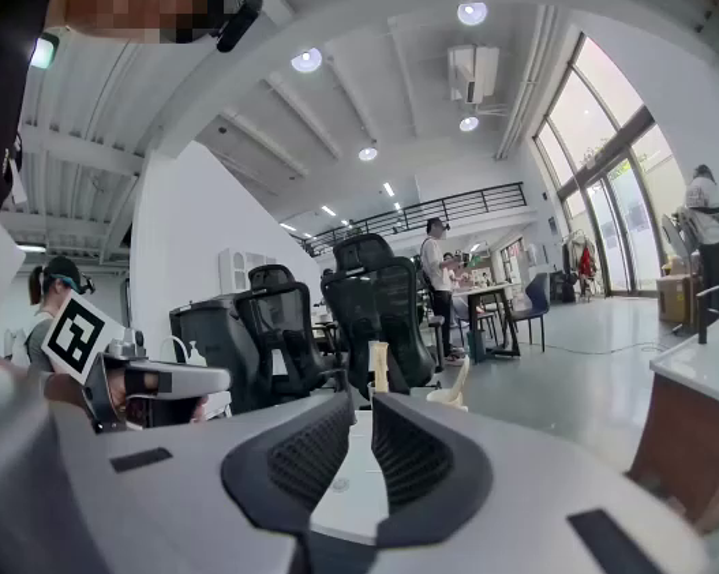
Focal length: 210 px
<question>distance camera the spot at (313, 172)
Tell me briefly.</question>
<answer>The distance between the lens and the spot at (313, 172) is 637.7 centimetres.</answer>
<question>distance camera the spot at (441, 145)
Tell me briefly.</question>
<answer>The distance between the lens and the spot at (441, 145) is 519.9 centimetres.</answer>
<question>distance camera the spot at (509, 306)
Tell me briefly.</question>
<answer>The distance between the lens and the spot at (509, 306) is 180.5 centimetres.</answer>
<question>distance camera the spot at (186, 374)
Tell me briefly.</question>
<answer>The distance between the lens and the spot at (186, 374) is 15.0 centimetres.</answer>
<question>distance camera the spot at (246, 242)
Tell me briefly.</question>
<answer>The distance between the lens and the spot at (246, 242) is 314.6 centimetres.</answer>
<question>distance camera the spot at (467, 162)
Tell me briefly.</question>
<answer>The distance between the lens and the spot at (467, 162) is 515.2 centimetres.</answer>
